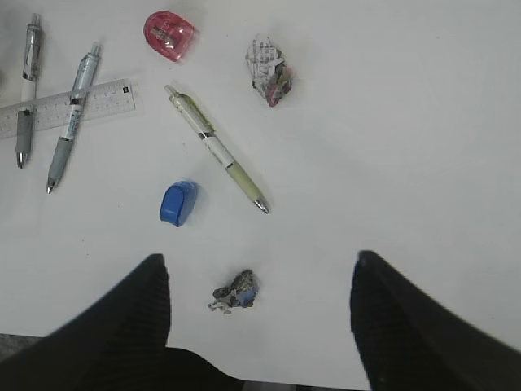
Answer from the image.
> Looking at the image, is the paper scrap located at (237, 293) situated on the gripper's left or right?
The paper scrap located at (237, 293) is positioned to the gripper's left.
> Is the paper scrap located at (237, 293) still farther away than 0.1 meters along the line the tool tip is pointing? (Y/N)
Y
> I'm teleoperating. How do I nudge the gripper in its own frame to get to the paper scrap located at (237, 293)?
In the gripper frame, the offset from the fingertips to the paper scrap located at (237, 293) is 0.015 meters left, 0.158 meters down and 0.173 meters forward.
